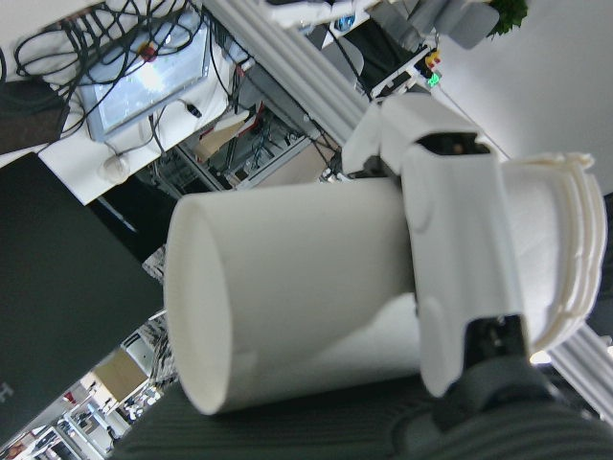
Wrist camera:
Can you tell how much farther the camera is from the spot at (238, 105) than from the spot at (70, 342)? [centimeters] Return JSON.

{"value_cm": 91.1}

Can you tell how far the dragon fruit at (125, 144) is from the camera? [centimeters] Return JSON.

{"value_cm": null}

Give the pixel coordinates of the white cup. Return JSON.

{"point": [307, 287]}

